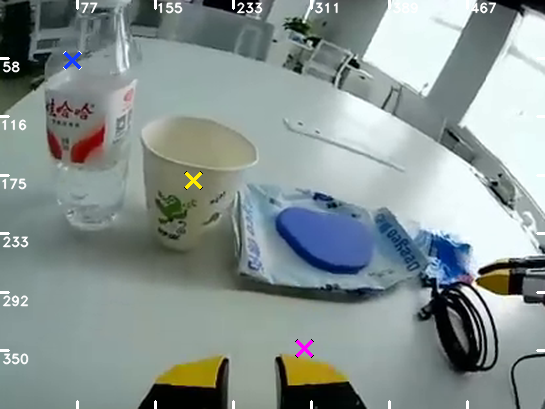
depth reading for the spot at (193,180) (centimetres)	15.0
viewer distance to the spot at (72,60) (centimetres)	10.1
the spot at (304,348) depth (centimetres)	17.2
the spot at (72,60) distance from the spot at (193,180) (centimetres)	9.8
